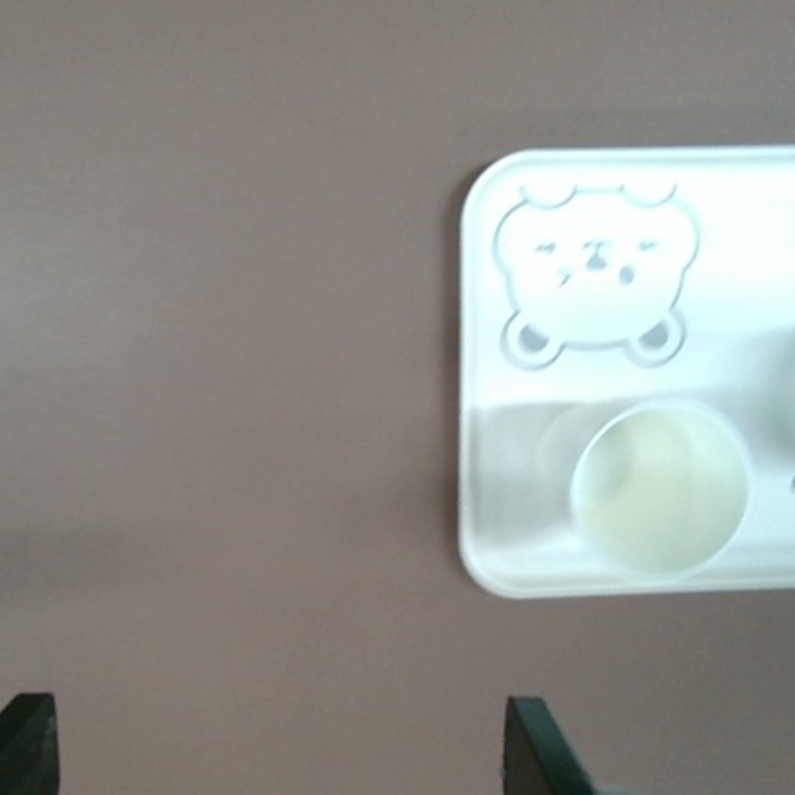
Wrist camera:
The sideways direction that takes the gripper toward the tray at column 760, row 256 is right.
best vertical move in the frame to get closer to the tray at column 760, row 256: up
